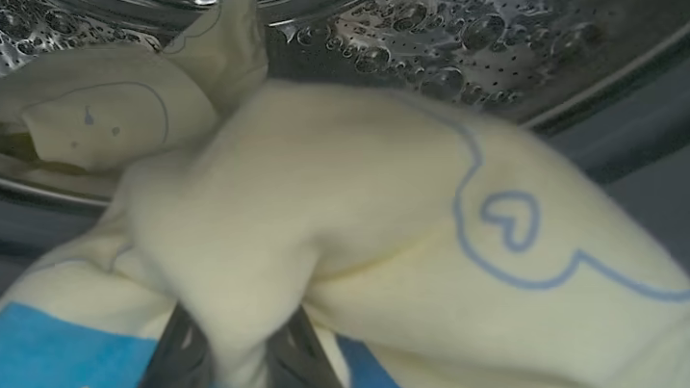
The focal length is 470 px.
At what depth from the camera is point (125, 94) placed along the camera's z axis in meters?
0.199

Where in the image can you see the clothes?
[395, 216]

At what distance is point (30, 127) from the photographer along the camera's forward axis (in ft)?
0.591

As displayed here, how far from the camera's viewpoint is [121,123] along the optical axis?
20.0cm

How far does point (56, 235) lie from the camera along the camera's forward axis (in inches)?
6.24
